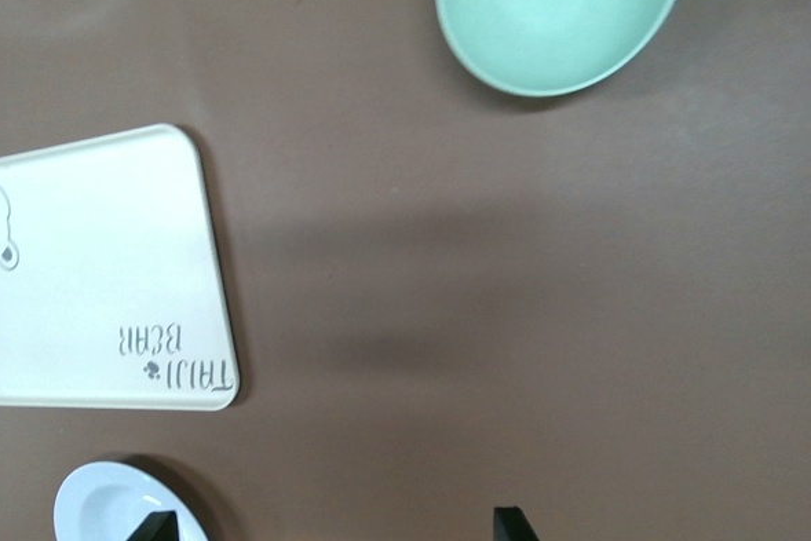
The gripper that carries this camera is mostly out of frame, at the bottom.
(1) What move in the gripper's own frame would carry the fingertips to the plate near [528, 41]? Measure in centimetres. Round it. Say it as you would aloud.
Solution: Right eleven centimetres / up twenty-two centimetres / forward twenty-one centimetres.
